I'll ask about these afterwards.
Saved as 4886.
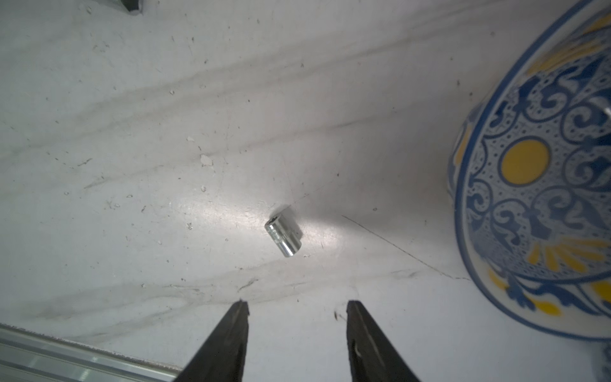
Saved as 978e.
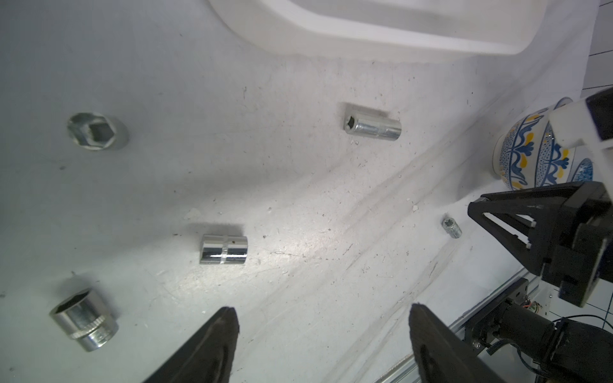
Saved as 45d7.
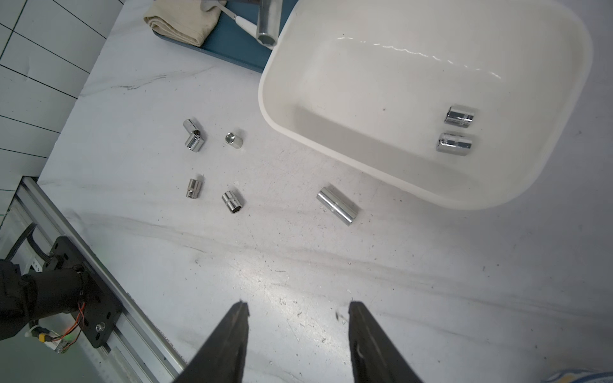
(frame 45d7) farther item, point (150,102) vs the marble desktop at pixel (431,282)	point (150,102)
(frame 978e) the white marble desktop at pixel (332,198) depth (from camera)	18 cm
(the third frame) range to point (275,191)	28 cm
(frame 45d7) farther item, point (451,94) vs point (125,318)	point (125,318)
